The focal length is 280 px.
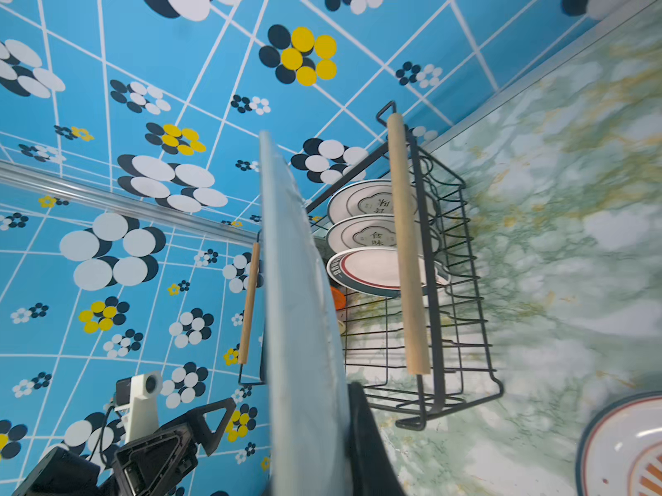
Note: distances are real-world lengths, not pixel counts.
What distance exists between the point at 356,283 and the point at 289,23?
0.381 meters

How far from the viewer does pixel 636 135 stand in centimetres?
28.9

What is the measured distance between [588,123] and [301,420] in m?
0.441

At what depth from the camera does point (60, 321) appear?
65.6 cm

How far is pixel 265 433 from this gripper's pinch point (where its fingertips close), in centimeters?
92.1

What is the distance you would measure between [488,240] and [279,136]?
42.1 cm

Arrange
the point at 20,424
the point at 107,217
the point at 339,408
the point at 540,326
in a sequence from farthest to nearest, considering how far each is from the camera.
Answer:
the point at 107,217 > the point at 20,424 > the point at 540,326 > the point at 339,408

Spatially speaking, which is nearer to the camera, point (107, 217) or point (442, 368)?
point (442, 368)

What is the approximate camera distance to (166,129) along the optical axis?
551 mm

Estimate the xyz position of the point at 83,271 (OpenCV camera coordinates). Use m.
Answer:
(-0.633, 0.057, 0.701)

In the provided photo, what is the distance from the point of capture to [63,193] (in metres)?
0.706

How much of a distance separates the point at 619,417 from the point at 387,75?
474 mm

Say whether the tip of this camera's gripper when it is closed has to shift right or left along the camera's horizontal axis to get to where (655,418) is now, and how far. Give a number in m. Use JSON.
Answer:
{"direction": "right", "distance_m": 0.279}

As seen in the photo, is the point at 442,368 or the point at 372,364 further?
the point at 372,364

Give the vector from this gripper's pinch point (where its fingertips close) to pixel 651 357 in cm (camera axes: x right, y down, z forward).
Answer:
(28.8, 4.4, 15.7)

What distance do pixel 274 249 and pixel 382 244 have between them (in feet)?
1.277

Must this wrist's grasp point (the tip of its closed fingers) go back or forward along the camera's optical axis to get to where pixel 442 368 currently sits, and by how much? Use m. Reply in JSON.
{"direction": "forward", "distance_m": 0.160}

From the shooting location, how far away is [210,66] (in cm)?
43.1

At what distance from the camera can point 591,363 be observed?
0.930 feet

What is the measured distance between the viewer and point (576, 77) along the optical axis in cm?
34.6

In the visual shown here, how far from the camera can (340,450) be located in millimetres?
71

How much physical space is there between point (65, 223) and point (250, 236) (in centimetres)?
48.3

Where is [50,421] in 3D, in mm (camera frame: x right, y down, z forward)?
(-617, 356, 610)

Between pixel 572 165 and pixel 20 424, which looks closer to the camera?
pixel 572 165

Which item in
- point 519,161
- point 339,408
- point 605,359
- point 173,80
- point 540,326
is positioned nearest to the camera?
point 339,408

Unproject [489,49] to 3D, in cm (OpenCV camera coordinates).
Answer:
(22.7, -26.9, 39.6)

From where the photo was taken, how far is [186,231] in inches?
34.23
